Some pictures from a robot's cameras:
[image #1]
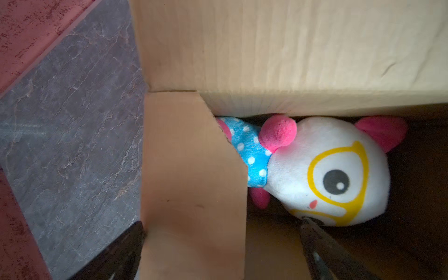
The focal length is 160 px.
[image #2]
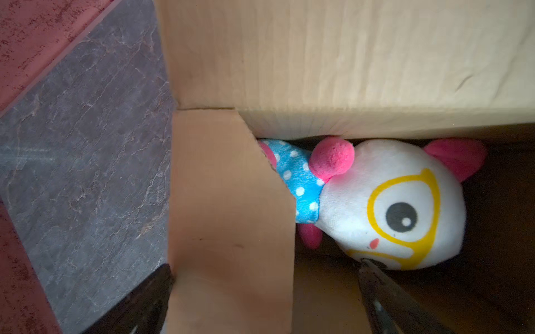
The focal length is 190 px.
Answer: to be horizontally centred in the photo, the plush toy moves left.
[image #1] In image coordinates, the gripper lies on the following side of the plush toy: left.
